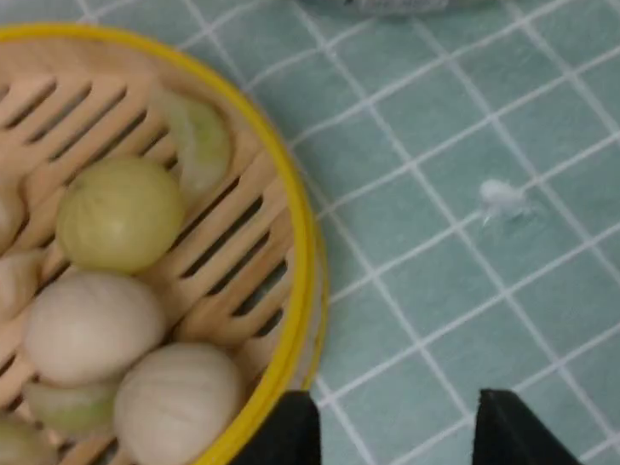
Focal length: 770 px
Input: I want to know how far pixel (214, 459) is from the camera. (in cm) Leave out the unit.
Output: 26.1
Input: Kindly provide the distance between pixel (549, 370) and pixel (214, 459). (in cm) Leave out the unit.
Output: 15.8
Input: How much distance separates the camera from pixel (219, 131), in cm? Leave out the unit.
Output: 34.9
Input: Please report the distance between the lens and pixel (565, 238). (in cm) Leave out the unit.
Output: 35.6
